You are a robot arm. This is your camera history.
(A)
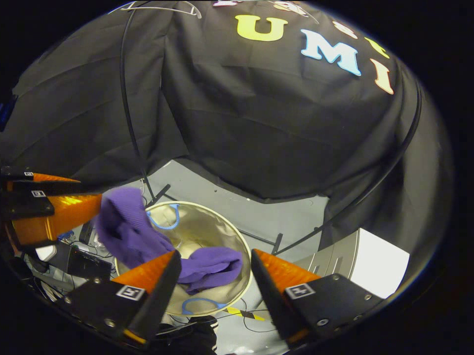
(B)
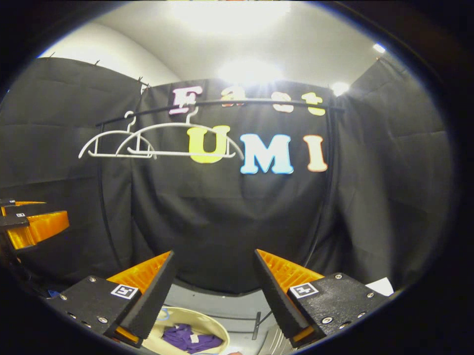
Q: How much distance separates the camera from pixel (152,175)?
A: About 99.5 centimeters from the camera.
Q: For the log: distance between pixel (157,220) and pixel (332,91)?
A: Straight line: 190.8 centimeters.
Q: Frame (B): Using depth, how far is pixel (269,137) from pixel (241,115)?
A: ~28.0 centimeters
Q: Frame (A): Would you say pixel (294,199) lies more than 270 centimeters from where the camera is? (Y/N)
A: N
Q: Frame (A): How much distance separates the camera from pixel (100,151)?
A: About 58.0 centimeters from the camera.
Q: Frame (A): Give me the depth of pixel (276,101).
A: Estimated at 67.9 centimeters.
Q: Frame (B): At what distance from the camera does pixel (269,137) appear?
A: It's about 102.1 centimeters away.
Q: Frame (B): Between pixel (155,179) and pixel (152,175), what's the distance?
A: 4.3 centimeters
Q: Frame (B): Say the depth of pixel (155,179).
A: Pixel (155,179) sits about 99.0 centimeters away.
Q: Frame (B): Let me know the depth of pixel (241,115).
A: 106.9 centimeters.
